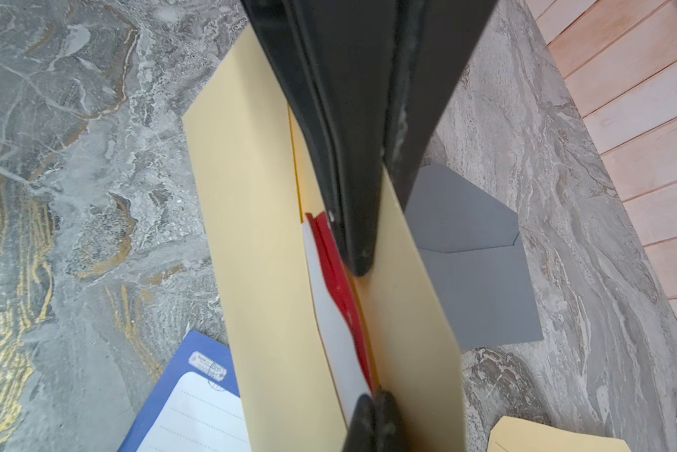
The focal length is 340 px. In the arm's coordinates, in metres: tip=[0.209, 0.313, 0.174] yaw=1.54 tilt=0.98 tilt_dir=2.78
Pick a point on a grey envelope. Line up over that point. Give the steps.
Grey envelope: at (463, 226)
Where the gripper would land: (380, 413)
Error right in the picture ≈ 0.170 m
Error up in the picture ≈ 0.149 m
Picture right, in the arm's axes = (cos(yaw), sin(yaw)) = (cos(1.54), sin(1.54)) = (0.031, 1.000)
Picture up, in the arm's axes = (-sin(yaw), cos(yaw)) = (-1.000, 0.031)
Move = error right × picture right + error up × picture up = 0.170 × (0.031, 1.000) + 0.149 × (-1.000, 0.031) = (-0.144, 0.175) m
Goal = tip + move = (0.209, 0.313) + (-0.144, 0.175) = (0.065, 0.488) m
Length of the move = √((-0.144)² + 0.175²) = 0.227 m
Lined up before the move (within 0.02 m)? 0.227 ≥ 0.02, so no
